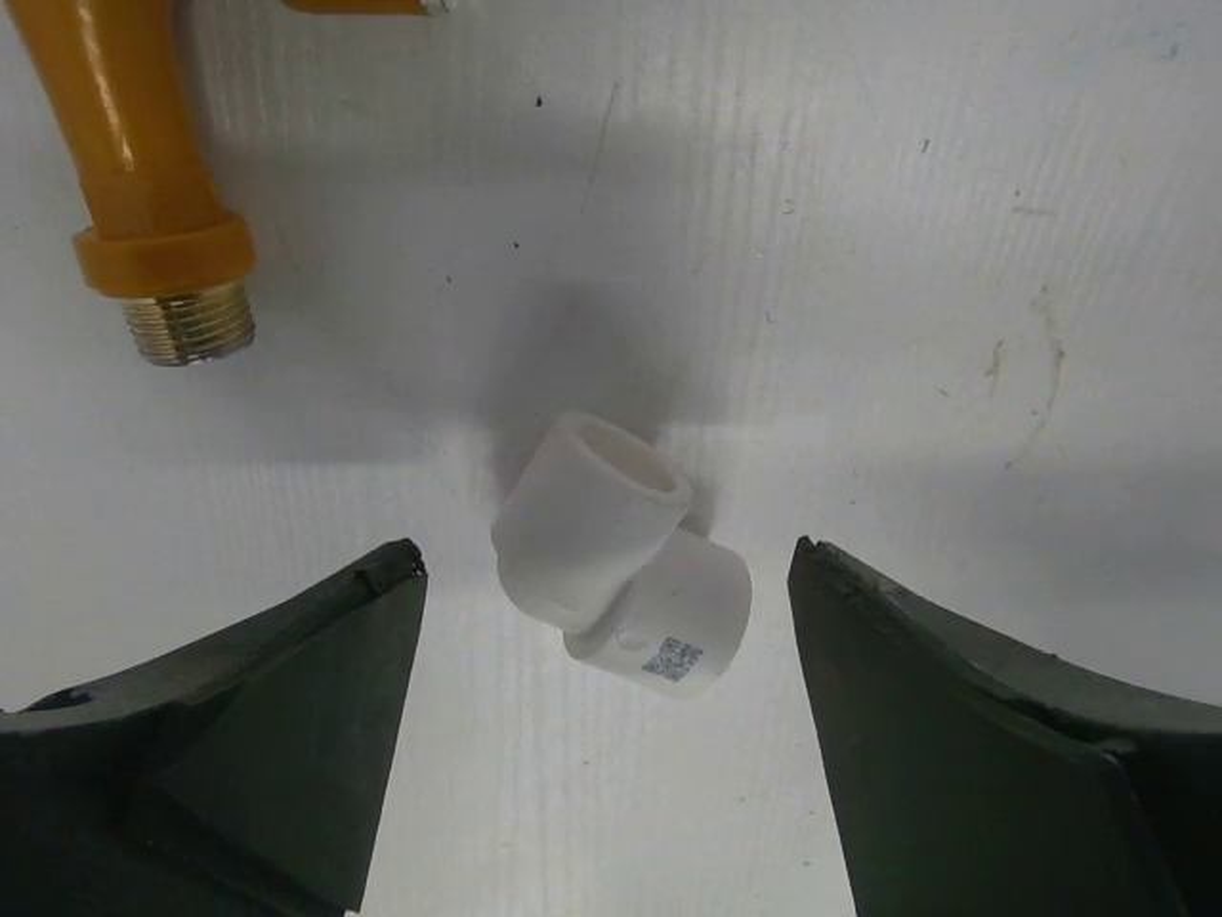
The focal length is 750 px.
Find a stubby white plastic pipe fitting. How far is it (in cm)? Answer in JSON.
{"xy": [646, 600], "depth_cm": 15.6}
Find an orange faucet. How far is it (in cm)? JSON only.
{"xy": [163, 249], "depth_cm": 11.9}
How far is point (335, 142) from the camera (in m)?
0.136
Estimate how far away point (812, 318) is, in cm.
16.5
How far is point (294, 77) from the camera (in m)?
0.130
